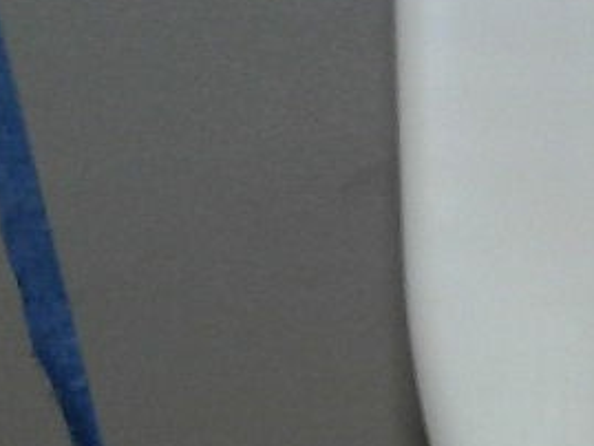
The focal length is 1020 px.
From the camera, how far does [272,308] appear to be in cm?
22.0

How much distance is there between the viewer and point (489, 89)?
0.12 metres

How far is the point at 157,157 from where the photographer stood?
0.721 ft

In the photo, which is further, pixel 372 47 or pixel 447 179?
pixel 372 47

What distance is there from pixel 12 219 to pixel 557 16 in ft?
0.46

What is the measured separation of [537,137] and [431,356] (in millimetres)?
29

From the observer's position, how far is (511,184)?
116 millimetres

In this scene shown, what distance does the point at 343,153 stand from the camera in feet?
0.71

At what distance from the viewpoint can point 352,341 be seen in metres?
0.22

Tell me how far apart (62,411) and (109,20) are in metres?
0.08

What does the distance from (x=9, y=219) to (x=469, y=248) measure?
13.1 cm

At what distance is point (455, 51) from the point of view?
121 mm

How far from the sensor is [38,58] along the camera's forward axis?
0.724ft

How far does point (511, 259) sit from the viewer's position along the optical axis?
11.5 cm

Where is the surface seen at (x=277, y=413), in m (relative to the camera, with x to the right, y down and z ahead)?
(-0.004, 0.041, 0.222)

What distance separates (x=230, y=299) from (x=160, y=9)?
60 mm

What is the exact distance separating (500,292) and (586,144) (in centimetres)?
2.0

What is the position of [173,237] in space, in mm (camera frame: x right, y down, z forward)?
(-25, 3, 221)

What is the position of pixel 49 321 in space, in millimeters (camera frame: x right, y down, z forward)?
(-51, 21, 225)

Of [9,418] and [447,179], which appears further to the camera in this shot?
[9,418]
